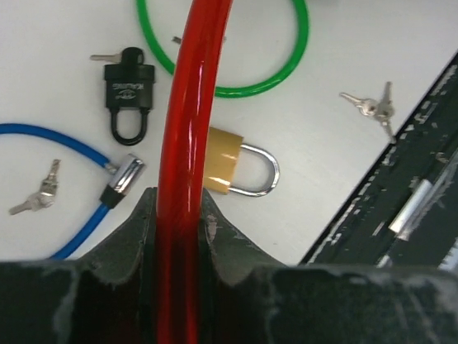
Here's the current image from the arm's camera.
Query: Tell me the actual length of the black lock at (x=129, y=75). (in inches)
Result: 4.4 in
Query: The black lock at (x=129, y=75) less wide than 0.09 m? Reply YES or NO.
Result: YES
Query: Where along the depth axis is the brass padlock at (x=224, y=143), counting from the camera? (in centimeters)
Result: 38.8 cm
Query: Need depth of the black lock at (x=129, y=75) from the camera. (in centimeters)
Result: 38.6 cm
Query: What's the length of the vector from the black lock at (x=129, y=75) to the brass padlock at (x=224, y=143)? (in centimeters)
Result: 12.6 cm
